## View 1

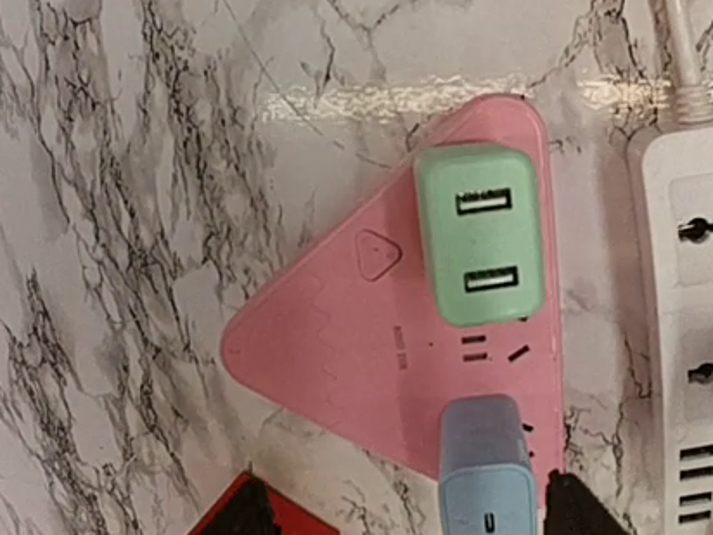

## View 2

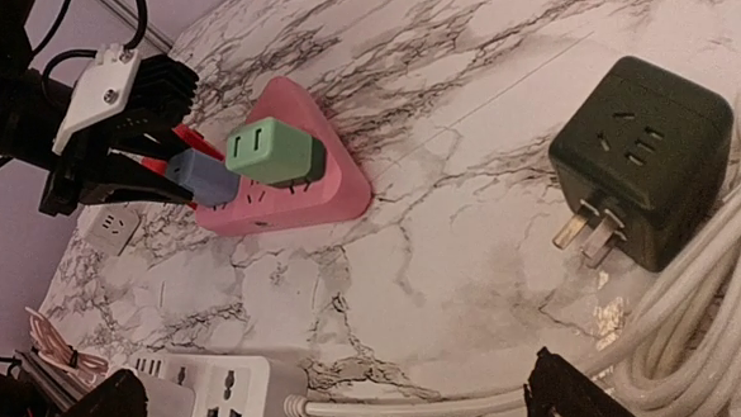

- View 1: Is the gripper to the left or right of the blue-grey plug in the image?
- Left
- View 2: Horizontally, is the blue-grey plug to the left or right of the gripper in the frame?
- Left
